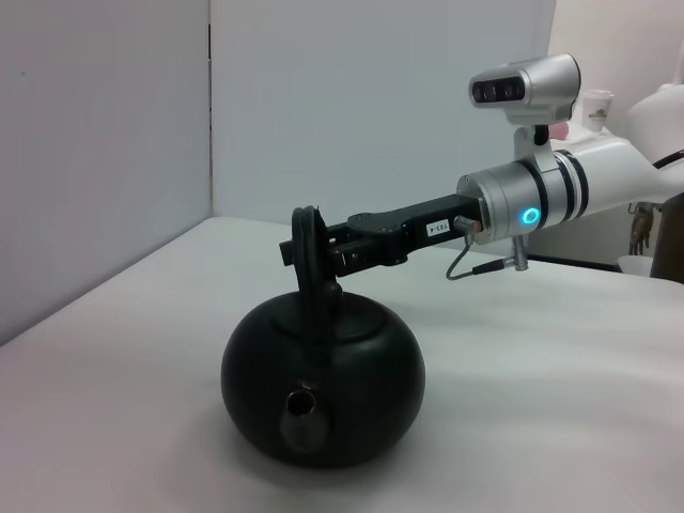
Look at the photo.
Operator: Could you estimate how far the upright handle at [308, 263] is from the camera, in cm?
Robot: 38.9 centimetres
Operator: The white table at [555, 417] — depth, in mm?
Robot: 480 millimetres
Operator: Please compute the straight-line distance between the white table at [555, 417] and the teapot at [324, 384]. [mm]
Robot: 206 millimetres
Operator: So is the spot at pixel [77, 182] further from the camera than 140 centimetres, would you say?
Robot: no
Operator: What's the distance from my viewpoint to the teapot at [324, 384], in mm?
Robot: 367 millimetres
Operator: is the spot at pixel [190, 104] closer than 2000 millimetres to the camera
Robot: yes
